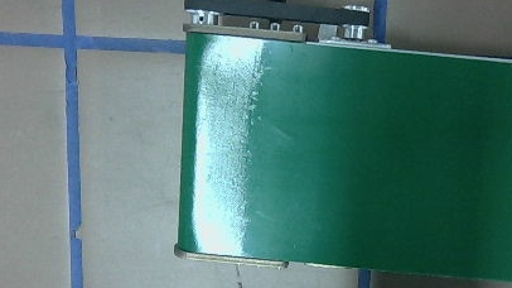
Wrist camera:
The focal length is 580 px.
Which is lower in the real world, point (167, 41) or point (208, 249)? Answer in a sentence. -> It's point (167, 41).
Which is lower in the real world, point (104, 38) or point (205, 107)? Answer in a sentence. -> Point (104, 38) is lower.
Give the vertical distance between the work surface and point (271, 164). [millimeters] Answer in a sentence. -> It's 71 millimeters up.
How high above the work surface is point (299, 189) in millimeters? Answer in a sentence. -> It's 72 millimeters up.
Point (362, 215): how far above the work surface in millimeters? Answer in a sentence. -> Its height is 72 millimeters.
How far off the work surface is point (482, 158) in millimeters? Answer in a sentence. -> It's 71 millimeters up.
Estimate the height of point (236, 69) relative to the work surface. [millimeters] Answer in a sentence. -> It's 71 millimeters up.
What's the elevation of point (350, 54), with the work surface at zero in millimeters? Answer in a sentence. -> Its height is 70 millimeters.
